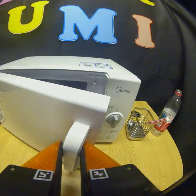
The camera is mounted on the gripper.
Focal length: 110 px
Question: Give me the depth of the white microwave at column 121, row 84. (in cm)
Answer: 20.9 centimetres

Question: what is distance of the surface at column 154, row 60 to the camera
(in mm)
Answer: 633 millimetres

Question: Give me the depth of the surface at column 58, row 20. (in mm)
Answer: 462 millimetres

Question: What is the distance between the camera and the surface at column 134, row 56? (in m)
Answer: 0.633 metres

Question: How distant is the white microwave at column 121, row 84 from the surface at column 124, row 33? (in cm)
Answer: 56.8 centimetres

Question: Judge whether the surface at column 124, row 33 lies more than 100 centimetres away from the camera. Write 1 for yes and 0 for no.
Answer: 0

